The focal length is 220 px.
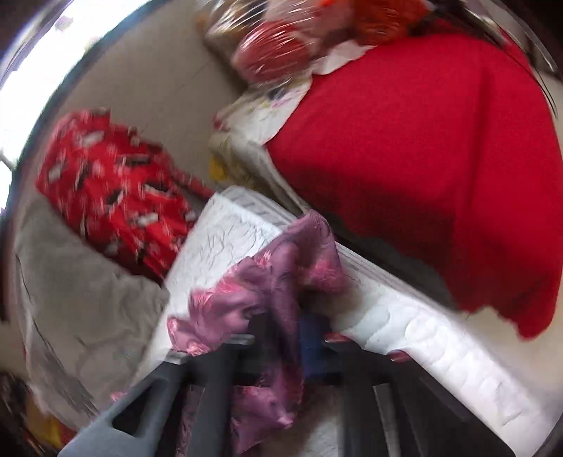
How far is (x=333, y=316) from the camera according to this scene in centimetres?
12.5

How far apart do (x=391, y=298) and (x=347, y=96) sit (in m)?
0.252

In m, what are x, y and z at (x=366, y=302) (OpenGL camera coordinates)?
(0.049, -0.037, -0.118)

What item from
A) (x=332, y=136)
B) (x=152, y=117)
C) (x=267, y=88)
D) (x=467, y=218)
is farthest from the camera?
(x=152, y=117)

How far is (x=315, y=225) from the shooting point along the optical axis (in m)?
0.122

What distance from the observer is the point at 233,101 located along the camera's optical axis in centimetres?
52.6

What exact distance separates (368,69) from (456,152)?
0.698 ft

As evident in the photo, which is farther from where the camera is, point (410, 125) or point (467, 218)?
point (410, 125)

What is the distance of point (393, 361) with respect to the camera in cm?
6.2

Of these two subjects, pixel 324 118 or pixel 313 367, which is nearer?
pixel 313 367

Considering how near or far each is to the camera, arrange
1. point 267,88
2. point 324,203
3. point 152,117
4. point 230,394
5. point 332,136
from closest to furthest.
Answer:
point 230,394 < point 332,136 < point 324,203 < point 267,88 < point 152,117

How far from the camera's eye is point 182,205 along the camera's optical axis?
1.052 feet

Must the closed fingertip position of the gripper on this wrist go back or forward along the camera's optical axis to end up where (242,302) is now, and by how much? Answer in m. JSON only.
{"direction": "back", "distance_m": 0.023}

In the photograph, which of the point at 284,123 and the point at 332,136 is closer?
the point at 332,136

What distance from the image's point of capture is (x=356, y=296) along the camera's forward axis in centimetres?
12.4

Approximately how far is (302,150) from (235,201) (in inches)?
4.10

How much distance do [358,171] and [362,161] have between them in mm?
11

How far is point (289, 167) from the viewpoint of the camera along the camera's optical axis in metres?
0.278

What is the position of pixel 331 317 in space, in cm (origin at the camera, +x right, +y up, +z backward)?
(2.9, -4.7, -12.6)

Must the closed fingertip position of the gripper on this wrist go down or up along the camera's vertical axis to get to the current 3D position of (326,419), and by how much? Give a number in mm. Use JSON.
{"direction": "down", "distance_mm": 65}

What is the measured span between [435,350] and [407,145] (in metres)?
0.166

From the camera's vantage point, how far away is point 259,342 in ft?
0.261

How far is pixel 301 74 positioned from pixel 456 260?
0.367 m

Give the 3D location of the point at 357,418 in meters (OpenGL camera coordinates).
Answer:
(0.020, -0.048, -0.041)

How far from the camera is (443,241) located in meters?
0.147

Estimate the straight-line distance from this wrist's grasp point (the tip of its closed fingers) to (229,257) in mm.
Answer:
94

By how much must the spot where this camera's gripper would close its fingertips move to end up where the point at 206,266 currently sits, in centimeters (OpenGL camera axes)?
(-8.5, 0.8, -9.3)
